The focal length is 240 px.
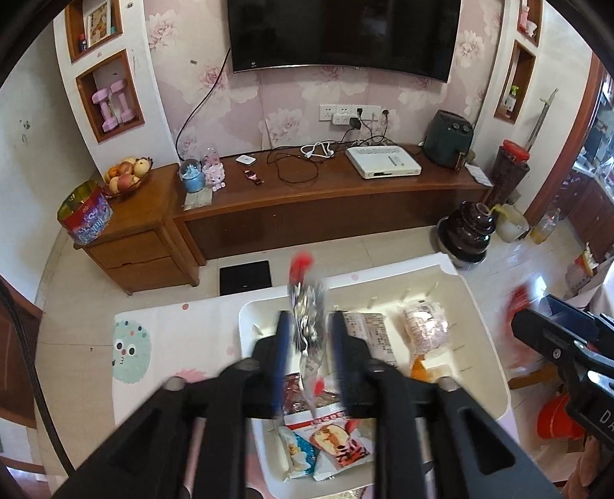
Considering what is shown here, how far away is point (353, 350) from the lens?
8.5 centimetres

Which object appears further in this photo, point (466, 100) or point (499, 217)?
point (499, 217)

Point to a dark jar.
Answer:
[467,235]

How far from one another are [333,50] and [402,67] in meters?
0.349

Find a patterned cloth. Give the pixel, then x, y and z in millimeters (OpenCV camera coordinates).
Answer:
(150, 346), at (-252, 153, 310)

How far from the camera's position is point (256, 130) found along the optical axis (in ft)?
3.500

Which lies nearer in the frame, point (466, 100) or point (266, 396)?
point (266, 396)

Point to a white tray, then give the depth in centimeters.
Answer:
(461, 307), 29.3 centimeters

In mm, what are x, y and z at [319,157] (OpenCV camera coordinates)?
(58, -447, 1123)

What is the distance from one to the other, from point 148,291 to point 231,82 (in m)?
1.086

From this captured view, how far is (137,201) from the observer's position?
0.791 meters

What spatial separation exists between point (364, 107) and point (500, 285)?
1264mm

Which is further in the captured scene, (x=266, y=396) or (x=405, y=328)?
(x=405, y=328)

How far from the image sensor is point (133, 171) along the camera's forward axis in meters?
0.778

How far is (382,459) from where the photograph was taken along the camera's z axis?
0.126ft

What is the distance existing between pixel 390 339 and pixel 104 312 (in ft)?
4.643

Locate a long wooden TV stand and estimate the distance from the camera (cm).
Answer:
(328,199), 101.0 cm

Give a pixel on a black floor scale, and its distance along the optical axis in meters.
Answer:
(245,276), 1.131 meters

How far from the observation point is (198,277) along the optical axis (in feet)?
3.658

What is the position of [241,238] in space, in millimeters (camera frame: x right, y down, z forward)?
(-301, -54, 1103)

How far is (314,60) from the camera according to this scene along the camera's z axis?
78.8 cm

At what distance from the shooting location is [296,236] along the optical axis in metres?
1.175
